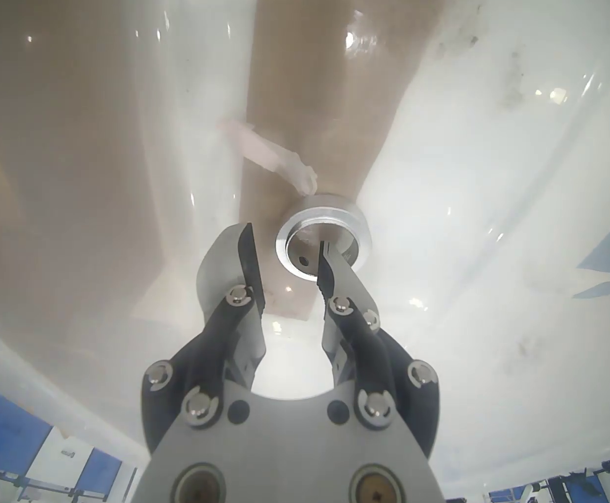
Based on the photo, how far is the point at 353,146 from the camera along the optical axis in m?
0.111

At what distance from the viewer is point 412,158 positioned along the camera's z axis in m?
0.113

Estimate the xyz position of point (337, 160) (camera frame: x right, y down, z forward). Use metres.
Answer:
(0.016, -0.044, 0.115)

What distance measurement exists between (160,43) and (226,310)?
0.109 metres

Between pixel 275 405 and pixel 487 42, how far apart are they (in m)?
0.144

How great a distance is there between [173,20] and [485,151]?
144 millimetres

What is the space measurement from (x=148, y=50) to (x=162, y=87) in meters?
0.014

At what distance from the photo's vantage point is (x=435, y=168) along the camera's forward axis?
0.116 meters

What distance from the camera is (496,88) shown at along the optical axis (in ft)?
0.306

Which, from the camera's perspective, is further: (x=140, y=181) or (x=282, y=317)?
(x=282, y=317)

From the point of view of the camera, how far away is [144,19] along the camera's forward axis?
0.255 feet

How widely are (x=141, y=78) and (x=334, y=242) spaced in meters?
0.119

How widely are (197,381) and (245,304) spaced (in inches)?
1.21

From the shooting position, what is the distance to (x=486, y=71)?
90 mm

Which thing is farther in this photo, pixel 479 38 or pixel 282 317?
pixel 282 317

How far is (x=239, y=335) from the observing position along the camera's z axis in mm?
81

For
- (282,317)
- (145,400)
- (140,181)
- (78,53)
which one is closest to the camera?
(145,400)

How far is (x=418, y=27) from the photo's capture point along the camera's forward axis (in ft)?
0.269

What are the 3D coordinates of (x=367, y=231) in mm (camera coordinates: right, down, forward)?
(33, -11, 127)

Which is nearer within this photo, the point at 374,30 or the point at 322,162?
the point at 374,30

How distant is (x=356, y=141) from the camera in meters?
0.109

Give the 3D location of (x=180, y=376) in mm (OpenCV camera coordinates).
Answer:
(-37, 38, 68)

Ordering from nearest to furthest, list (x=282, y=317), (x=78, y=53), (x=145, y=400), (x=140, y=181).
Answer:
(x=145, y=400), (x=78, y=53), (x=140, y=181), (x=282, y=317)
